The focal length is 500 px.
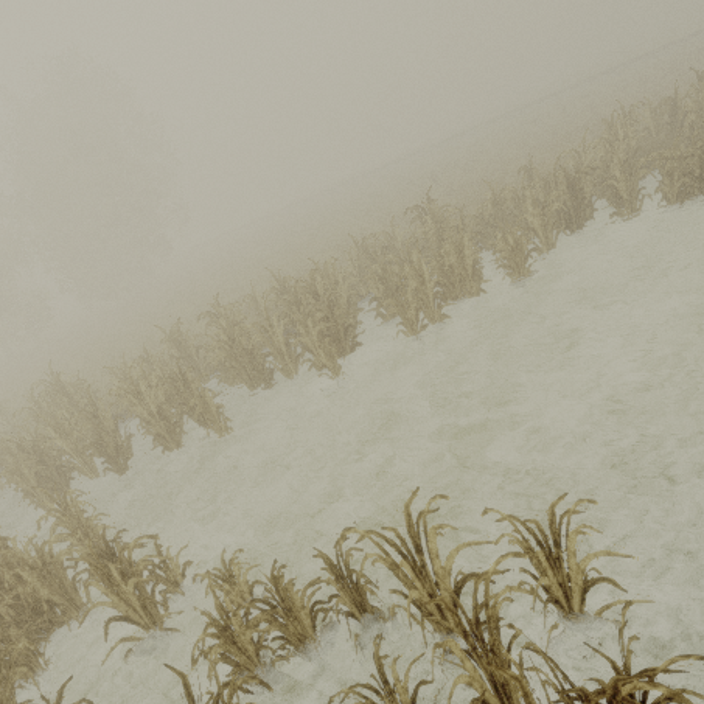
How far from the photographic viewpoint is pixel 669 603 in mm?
4211

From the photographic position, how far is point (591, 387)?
7.39 meters

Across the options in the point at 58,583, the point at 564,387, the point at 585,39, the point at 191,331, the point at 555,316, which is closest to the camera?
the point at 58,583

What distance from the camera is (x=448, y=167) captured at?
90.8 feet

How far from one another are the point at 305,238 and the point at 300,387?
58.7 ft

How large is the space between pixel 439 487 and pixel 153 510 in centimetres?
531

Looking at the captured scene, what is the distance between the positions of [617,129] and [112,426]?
1415 cm

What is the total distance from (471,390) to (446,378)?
0.74 m

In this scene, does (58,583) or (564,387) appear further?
(564,387)

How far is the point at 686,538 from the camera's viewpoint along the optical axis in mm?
4698

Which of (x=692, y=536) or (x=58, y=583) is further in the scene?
(x=58, y=583)

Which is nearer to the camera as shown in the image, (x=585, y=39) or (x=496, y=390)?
(x=496, y=390)

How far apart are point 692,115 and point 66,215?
34048mm

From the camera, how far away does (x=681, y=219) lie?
446 inches

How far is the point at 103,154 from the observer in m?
33.5

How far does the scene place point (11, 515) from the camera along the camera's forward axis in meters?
10.6

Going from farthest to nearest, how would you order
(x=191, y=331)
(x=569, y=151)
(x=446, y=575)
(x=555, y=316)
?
1. (x=191, y=331)
2. (x=569, y=151)
3. (x=555, y=316)
4. (x=446, y=575)

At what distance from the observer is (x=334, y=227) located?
25.9 meters
